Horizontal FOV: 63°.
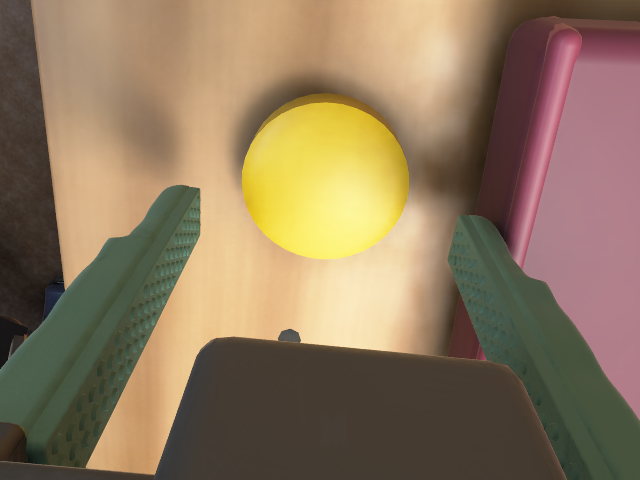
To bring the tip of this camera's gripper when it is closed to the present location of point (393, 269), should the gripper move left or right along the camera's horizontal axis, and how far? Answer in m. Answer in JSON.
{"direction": "right", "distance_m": 0.026}

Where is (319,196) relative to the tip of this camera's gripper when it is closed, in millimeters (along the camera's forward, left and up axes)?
(6, 3, 9)

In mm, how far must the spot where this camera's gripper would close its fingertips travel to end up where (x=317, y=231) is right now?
13

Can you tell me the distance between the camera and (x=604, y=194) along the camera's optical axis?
146 millimetres

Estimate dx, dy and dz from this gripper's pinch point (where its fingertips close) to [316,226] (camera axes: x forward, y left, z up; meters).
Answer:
(0.011, 0.004, 0.000)

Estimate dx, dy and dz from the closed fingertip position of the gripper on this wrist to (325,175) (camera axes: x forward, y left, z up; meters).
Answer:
(0.003, 0.001, 0.016)

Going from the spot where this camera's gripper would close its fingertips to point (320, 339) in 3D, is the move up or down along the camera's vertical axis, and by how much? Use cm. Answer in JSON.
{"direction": "down", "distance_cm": 4.7}

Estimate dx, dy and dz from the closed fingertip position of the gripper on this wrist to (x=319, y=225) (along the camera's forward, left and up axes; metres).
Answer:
(0.011, 0.003, 0.000)

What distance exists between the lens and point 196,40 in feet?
0.55

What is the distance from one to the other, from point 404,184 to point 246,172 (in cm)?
5.2

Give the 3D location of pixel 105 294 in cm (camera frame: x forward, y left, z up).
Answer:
(10.7, 4.4, -1.1)

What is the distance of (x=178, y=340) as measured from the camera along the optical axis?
0.23 m

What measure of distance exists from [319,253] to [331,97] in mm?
53

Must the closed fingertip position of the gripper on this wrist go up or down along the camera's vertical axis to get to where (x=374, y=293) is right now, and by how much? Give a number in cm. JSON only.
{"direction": "down", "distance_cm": 2.6}

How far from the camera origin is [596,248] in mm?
154

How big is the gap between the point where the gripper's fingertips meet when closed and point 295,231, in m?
0.02

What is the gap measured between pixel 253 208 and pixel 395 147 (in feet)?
0.17

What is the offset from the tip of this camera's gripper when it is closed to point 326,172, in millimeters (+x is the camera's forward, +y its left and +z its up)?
(2, 0, 17)

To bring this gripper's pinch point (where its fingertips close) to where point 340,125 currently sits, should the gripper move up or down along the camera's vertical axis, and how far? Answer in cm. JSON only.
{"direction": "up", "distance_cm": 3.1}

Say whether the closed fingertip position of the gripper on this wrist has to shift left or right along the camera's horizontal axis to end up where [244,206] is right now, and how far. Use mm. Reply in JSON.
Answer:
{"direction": "left", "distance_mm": 30}
